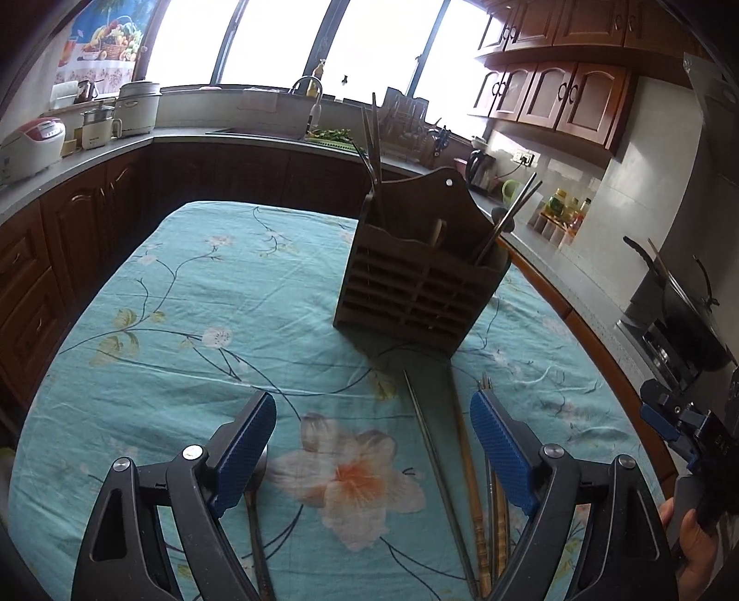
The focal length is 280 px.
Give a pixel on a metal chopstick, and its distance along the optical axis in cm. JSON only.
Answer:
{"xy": [434, 457], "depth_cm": 22.3}

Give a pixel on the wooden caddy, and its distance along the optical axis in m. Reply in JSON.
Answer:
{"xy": [418, 282], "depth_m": 0.283}

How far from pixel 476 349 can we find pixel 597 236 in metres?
0.85

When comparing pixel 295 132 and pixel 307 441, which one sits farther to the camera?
pixel 295 132

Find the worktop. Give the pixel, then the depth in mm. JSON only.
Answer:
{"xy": [161, 287], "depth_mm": 277}

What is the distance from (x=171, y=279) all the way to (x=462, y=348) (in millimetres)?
382

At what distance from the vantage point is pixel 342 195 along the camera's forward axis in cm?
122.3

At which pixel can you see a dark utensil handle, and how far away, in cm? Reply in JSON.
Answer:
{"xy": [259, 545], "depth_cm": 13.1}

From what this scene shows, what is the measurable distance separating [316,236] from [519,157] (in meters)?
1.81

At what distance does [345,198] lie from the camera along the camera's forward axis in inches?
48.62

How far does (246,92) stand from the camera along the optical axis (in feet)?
3.94

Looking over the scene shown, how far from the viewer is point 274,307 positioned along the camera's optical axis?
312 mm

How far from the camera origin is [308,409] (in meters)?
0.23

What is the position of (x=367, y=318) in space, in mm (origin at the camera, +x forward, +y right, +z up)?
(322, -4, -1)

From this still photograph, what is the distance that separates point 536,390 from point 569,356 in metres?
0.18

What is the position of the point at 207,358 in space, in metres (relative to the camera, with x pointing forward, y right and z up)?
(0.231, -0.149, -0.038)

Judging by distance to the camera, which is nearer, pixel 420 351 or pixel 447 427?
pixel 447 427

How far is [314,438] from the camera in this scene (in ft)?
0.68

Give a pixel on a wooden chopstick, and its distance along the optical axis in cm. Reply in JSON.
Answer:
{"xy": [469, 476], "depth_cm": 21.5}

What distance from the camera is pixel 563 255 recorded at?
2.945ft

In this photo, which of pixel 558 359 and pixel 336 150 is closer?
pixel 558 359

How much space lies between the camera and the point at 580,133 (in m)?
0.73
